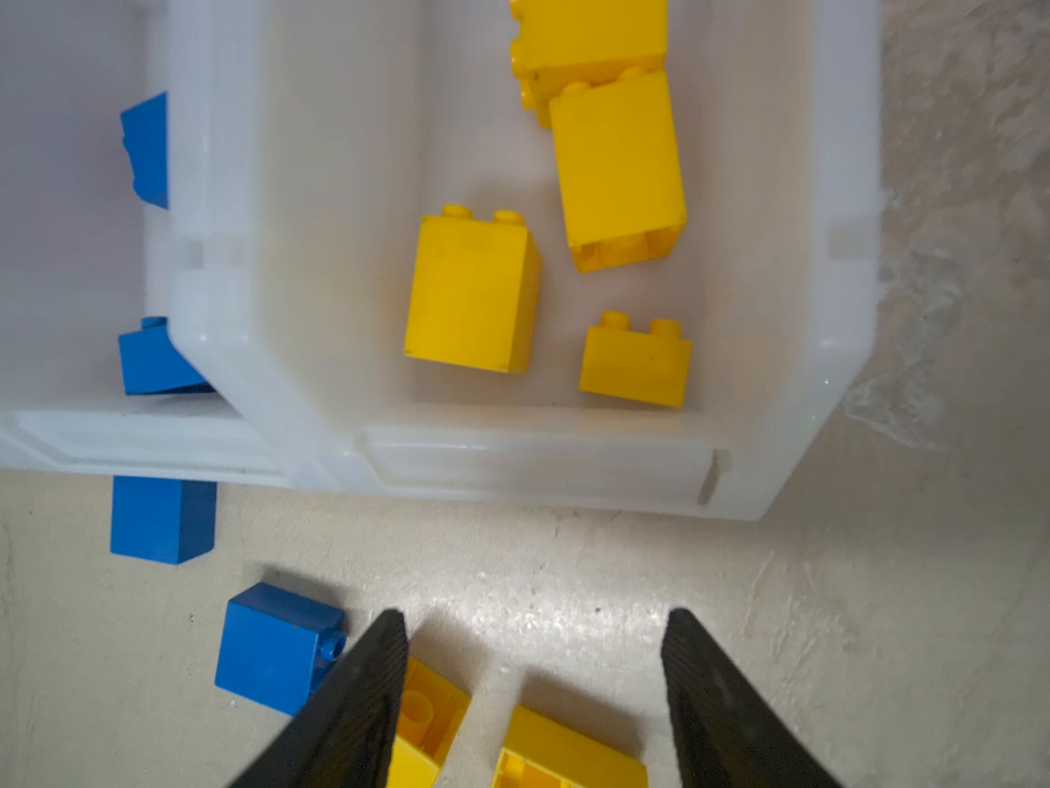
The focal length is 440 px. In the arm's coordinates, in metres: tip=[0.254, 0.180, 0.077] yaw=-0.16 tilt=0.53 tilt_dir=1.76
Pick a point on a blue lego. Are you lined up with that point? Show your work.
Blue lego: pixel (282, 644)
Where the gripper would land: (567, 543)
Error right in the picture ≈ -0.103 m
Error up in the picture ≈ -0.036 m
Picture right, in the arm's axes = (cos(yaw), sin(yaw)) = (cos(-0.16), sin(-0.16)) = (0.987, -0.159)
Picture up, in the arm's axes = (-sin(yaw), cos(yaw)) = (0.159, 0.987)
Move = error right × picture right + error up × picture up = -0.103 × (0.987, -0.159) + (-0.036) × (0.159, 0.987) = (-0.107, -0.019) m
Target = tip + move = (0.254, 0.180) + (-0.107, -0.019) = (0.147, 0.161) m
Length of the move = √((-0.107)² + (-0.019)²) = 0.109 m
Lined up (within 0.02 m)? 0.109 ≥ 0.02, so no
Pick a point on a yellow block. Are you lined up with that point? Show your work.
Yellow block: pixel (479, 264)
Where the gripper would land: (567, 543)
Error right in the picture ≈ -0.020 m
Error up in the picture ≈ 0.084 m
Picture right, in the arm's axes = (cos(yaw), sin(yaw)) = (cos(-0.16), sin(-0.16)) = (0.987, -0.159)
Picture up, in the arm's axes = (-sin(yaw), cos(yaw)) = (0.159, 0.987)
Move = error right × picture right + error up × picture up = -0.020 × (0.987, -0.159) + 0.084 × (0.159, 0.987) = (-0.006, 0.086) m
Target = tip + move = (0.254, 0.180) + (-0.006, 0.086) = (0.248, 0.266) m
Length of the move = √((-0.006)² + 0.086²) = 0.086 m
Lined up (within 0.02 m)? 0.086 ≥ 0.02, so no
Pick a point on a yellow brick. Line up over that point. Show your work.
Yellow brick: pixel (636, 365)
Where the gripper would land: (567, 543)
Error right in the picture ≈ 0.024 m
Error up in the picture ≈ 0.058 m
Picture right, in the arm's axes = (cos(yaw), sin(yaw)) = (cos(-0.16), sin(-0.16)) = (0.987, -0.159)
Picture up, in the arm's axes = (-sin(yaw), cos(yaw)) = (0.159, 0.987)
Move = error right × picture right + error up × picture up = 0.024 × (0.987, -0.159) + 0.058 × (0.159, 0.987) = (0.033, 0.053) m
Target = tip + move = (0.254, 0.180) + (0.033, 0.053) = (0.287, 0.233) m
Length of the move = √(0.033² + 0.053²) = 0.062 m
Lined up to begin with (within 0.02 m)? 0.062 ≥ 0.02, so no
